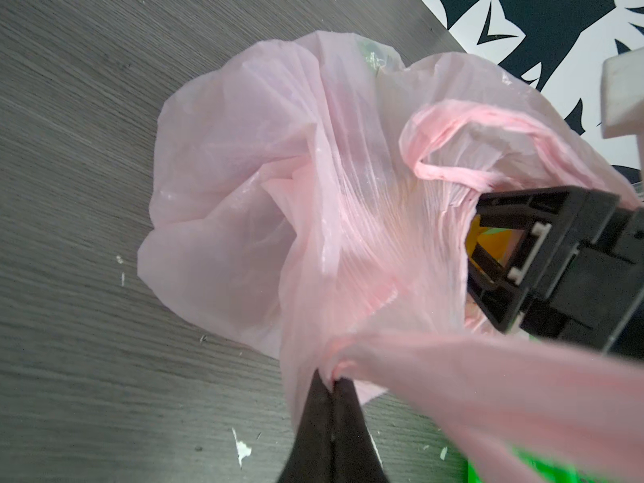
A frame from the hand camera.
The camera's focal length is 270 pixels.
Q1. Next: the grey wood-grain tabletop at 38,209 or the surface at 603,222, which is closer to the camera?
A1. In this photo, of the grey wood-grain tabletop at 38,209 and the surface at 603,222, the one closer to the camera is the surface at 603,222.

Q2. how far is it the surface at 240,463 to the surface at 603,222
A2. The direct distance between the surface at 240,463 and the surface at 603,222 works out to 22.4 cm.

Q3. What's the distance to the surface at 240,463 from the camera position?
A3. In this image, the depth of the surface at 240,463 is roughly 17.3 cm.

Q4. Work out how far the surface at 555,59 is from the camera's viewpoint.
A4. The image puts the surface at 555,59 at a depth of 49.5 cm.

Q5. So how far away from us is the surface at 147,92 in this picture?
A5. The camera is separated from the surface at 147,92 by 18.9 cm.

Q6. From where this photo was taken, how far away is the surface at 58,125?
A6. The surface at 58,125 has a depth from the camera of 16.1 cm.

